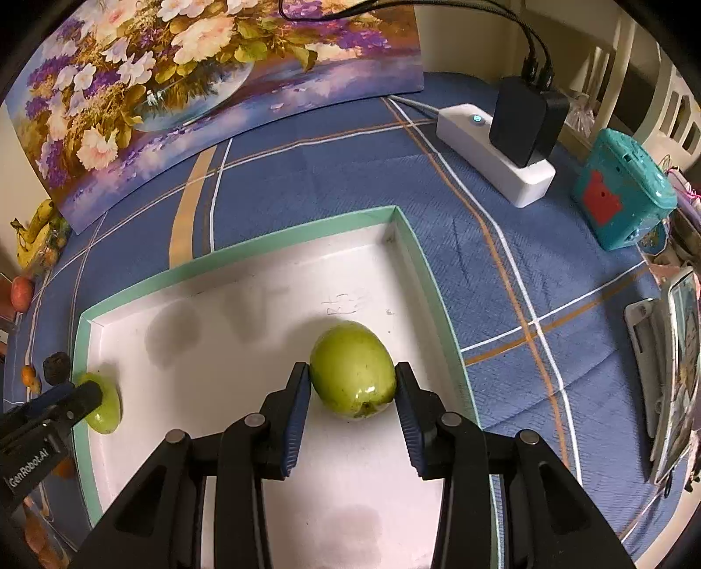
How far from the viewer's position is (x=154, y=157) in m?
0.248

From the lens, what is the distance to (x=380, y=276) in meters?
0.164

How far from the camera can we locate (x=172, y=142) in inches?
9.57

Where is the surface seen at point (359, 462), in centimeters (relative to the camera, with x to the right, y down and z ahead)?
(0.5, 8.6, 12.3)

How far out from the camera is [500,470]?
0.061 metres

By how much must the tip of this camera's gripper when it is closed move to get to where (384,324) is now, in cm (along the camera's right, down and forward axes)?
(1.9, -2.3, 2.3)

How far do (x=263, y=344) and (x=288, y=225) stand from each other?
87 mm

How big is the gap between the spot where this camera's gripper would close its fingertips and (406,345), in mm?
37

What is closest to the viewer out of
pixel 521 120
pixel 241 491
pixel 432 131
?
pixel 241 491

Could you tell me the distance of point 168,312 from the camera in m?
0.175

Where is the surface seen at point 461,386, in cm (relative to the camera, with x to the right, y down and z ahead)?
(5.1, 4.0, 11.2)

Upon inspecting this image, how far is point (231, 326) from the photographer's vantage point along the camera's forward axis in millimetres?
164

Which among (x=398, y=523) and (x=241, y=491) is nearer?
(x=241, y=491)

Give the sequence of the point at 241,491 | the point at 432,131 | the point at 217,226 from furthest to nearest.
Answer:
the point at 432,131 > the point at 217,226 > the point at 241,491

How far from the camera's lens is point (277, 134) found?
0.821 ft

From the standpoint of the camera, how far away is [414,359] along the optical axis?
14.2 centimetres

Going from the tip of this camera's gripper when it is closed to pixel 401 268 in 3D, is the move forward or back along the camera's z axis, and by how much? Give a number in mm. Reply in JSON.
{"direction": "forward", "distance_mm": 33}

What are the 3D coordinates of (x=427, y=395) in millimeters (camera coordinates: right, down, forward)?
(29, 35, 91)

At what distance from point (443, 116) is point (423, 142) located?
0.034 metres

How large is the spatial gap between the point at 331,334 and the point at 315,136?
0.722 feet

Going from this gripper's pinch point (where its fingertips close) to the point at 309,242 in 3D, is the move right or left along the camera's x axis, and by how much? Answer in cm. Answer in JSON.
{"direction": "left", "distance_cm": 2.5}

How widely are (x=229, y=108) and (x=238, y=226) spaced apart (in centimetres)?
18.5

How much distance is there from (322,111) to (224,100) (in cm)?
12.1

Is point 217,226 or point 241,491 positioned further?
point 217,226

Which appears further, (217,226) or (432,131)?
(432,131)

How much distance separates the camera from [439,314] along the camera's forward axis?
127 mm

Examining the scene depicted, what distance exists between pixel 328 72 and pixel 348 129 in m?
0.093
